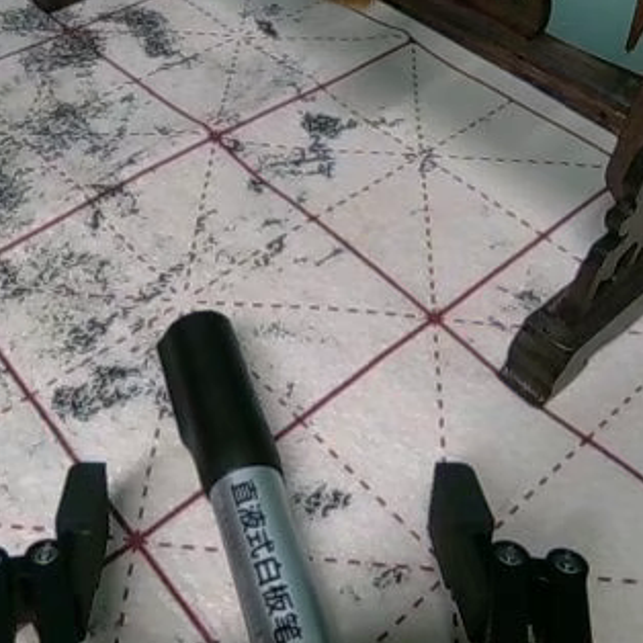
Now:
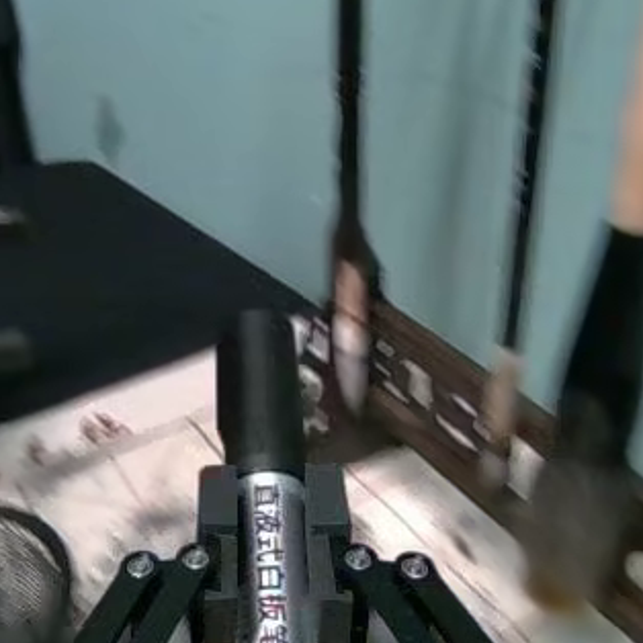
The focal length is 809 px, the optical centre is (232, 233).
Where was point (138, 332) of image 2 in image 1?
out of view
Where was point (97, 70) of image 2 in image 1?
out of view
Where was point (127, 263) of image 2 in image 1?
out of view
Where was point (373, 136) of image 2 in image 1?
out of view
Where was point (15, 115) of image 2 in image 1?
out of view
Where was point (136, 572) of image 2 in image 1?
on the gripper
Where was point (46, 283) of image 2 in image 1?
out of view
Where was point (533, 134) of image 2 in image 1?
out of view
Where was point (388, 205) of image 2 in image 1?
out of view
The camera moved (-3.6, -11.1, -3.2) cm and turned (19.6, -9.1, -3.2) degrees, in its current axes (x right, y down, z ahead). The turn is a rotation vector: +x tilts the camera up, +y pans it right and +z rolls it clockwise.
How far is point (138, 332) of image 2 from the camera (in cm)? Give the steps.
In image 1: out of view, so can't triangulate
Depth ≈ 55.6 cm
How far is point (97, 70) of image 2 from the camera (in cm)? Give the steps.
In image 1: out of view, so can't triangulate
Depth ≈ 82.1 cm
